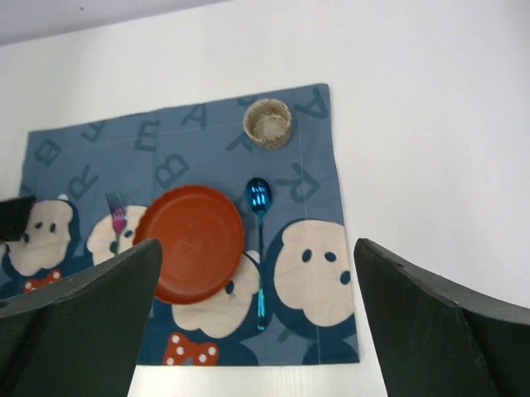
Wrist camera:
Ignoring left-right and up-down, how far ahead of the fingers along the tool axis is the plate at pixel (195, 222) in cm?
~21.1 cm.
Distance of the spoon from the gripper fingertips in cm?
~31.4 cm.
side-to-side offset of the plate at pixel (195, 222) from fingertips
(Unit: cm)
10.0 cm to the left.
